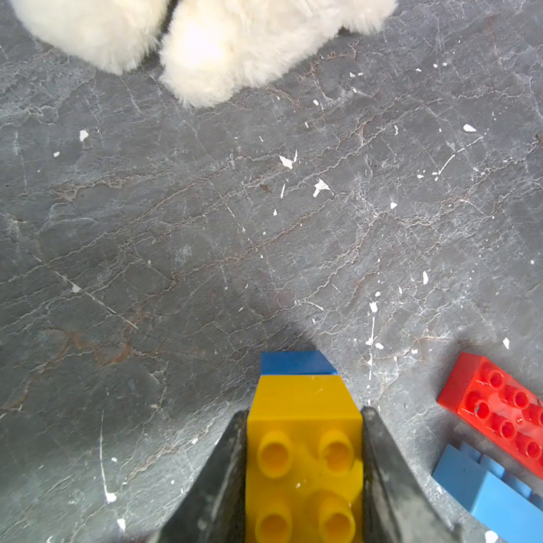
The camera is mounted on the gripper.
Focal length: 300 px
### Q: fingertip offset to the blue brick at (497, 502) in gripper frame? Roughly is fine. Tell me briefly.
The move is 3 inches to the right, 3 inches down and 1 inch forward.

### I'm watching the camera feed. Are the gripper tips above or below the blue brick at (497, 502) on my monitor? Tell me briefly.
In the photo, the gripper tips are above the blue brick at (497, 502).

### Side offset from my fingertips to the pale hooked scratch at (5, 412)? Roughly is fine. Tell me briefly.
6 inches to the left, more or less.

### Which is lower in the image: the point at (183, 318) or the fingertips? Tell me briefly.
The fingertips are lower in the image.

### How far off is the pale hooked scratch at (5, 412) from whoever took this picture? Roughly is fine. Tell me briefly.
6 inches or so.

